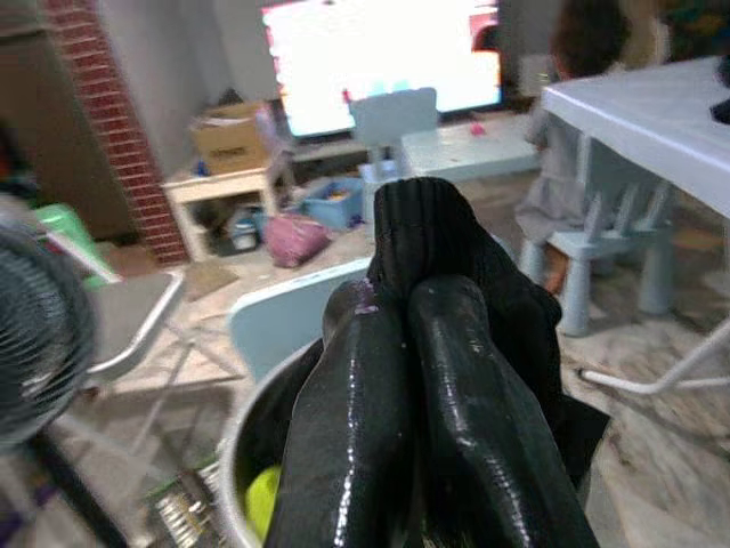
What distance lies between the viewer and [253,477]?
0.44m

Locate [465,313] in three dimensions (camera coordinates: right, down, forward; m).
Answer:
(0.017, 0.006, 0.079)

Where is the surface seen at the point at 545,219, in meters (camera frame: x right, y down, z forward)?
(0.529, -0.168, 1.373)

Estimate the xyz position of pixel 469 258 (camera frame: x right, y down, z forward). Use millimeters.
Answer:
(22, -4, 103)

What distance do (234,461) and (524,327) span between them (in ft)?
1.28

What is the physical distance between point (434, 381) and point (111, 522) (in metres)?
0.90

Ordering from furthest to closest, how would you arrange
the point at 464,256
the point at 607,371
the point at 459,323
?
the point at 607,371 → the point at 464,256 → the point at 459,323

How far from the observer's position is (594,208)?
116.4 centimetres

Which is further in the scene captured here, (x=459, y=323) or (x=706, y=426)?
(x=706, y=426)

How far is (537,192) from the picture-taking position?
1384 mm

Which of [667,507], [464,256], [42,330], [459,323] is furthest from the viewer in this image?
[667,507]

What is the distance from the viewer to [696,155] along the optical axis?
0.49m

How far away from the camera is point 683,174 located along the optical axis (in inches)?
20.37

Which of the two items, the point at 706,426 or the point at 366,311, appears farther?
the point at 706,426

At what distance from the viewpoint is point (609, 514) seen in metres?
0.90

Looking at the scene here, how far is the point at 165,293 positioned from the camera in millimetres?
1108

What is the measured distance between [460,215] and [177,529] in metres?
0.98

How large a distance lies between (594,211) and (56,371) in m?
1.17

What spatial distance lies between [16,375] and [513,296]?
585 millimetres

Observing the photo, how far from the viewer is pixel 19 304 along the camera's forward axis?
50.3cm

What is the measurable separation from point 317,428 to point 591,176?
116.1 centimetres

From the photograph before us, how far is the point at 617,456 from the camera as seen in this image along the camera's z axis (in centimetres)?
99.8

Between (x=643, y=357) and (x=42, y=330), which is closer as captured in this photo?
(x=42, y=330)
